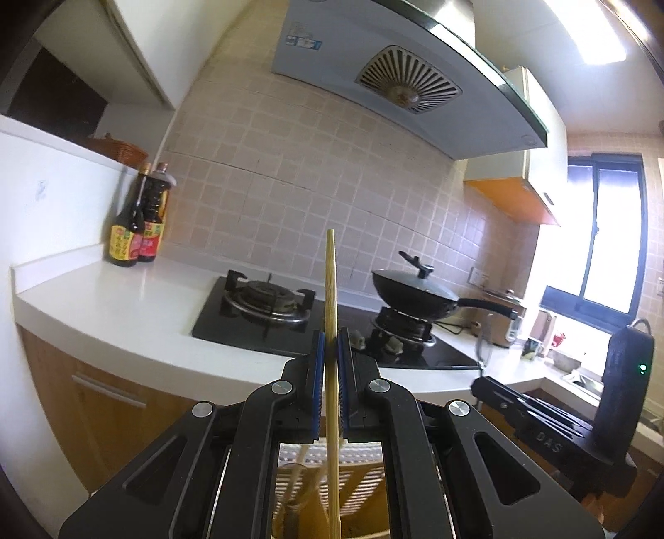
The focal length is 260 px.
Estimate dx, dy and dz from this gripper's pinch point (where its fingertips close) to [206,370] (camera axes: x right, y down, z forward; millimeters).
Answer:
(-162, 87, 154)

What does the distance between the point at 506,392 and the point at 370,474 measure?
141mm

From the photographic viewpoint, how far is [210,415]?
0.202 feet

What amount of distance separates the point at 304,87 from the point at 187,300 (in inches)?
32.87

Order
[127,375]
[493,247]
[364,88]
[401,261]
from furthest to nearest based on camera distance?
1. [493,247]
2. [401,261]
3. [364,88]
4. [127,375]

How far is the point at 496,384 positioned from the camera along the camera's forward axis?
0.168m

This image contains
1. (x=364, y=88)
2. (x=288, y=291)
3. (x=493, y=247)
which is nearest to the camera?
(x=288, y=291)

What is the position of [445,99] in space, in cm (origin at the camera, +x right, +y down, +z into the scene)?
(38.8, -60.5, 66.0)

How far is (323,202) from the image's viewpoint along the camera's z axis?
88.9cm

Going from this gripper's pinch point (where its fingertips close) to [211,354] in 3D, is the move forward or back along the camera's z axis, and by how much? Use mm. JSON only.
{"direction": "forward", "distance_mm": 193}

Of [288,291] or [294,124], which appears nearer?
[288,291]

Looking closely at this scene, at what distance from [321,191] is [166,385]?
2.568 ft

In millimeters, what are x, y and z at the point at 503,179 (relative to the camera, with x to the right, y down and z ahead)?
(726, -406, 848)

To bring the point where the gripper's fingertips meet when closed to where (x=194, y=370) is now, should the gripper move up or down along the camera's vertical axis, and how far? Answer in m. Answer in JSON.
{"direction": "down", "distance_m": 0.085}

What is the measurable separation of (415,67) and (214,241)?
86.1cm

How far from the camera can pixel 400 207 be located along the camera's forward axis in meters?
0.988

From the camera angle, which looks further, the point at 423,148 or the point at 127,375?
the point at 423,148

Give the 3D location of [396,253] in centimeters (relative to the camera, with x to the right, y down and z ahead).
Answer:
(26.5, -9.0, 102.5)

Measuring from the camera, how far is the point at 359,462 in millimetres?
177

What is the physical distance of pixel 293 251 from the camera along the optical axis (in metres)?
0.893

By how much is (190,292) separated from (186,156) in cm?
50.7

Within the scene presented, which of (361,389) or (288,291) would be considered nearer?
(361,389)

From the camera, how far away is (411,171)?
0.971m

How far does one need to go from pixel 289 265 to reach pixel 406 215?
518 millimetres

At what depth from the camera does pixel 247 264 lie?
33.54 inches

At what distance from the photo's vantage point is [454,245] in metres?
1.118

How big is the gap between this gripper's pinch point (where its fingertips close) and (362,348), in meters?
0.425
